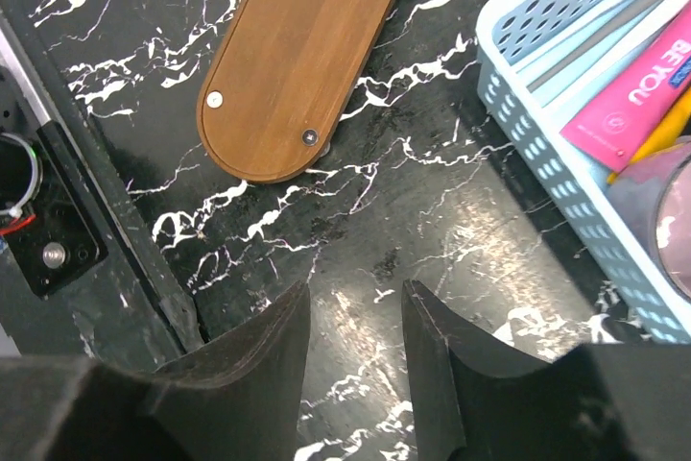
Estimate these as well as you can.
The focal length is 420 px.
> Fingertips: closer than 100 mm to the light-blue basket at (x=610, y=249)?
No.
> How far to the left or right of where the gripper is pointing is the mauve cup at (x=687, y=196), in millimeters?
Right by 211 mm.
